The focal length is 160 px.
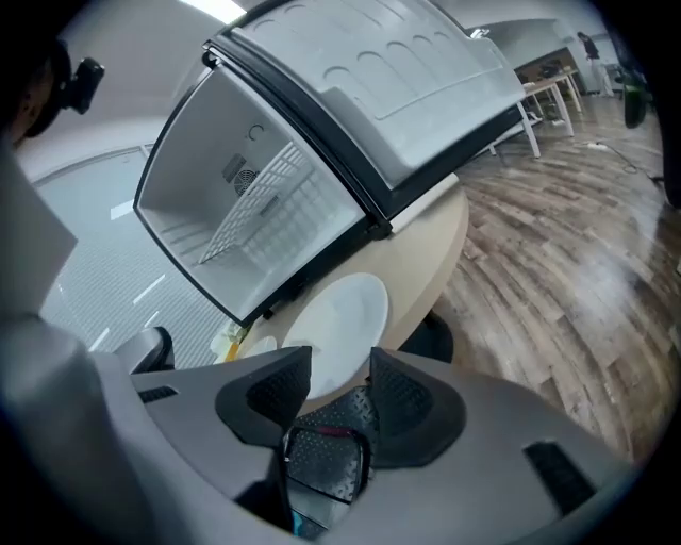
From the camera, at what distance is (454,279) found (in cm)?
89.9

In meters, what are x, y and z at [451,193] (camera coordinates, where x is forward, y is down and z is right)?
(0.209, -0.124, 0.176)

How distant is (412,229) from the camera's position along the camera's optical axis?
8.53 inches

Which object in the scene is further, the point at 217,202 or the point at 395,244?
the point at 217,202

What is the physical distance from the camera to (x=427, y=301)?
0.431 feet

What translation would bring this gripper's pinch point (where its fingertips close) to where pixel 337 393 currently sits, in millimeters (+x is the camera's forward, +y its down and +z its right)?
(3, 44, 5)

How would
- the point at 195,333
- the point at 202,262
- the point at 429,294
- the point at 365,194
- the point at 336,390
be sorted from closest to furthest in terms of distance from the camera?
the point at 336,390 < the point at 429,294 < the point at 365,194 < the point at 202,262 < the point at 195,333

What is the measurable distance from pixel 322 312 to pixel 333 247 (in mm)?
124

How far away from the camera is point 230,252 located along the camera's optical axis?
443mm

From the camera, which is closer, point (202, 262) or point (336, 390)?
point (336, 390)

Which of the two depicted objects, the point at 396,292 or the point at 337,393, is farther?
the point at 396,292

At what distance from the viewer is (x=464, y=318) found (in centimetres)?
69.9

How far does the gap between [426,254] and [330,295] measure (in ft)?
0.425

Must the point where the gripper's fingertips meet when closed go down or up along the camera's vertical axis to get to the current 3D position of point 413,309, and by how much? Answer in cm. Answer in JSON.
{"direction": "up", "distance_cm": 2.1}

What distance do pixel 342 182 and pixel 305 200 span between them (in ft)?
0.776

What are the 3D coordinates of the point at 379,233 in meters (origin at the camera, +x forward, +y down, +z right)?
(0.251, -0.061, 0.063)

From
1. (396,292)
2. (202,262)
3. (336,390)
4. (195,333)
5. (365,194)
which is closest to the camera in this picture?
(336,390)

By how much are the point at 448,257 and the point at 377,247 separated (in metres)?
0.127

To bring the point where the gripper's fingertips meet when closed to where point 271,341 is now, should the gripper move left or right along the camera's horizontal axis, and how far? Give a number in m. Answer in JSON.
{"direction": "left", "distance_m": 0.109}

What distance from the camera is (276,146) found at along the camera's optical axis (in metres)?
0.365

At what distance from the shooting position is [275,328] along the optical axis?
310mm

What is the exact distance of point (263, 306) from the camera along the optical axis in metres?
0.342

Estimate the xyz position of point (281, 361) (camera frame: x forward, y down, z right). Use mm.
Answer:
(70, 44, -29)

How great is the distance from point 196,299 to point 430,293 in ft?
3.595

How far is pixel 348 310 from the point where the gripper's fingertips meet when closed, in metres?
0.073

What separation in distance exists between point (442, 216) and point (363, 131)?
0.143m

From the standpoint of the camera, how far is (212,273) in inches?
14.02
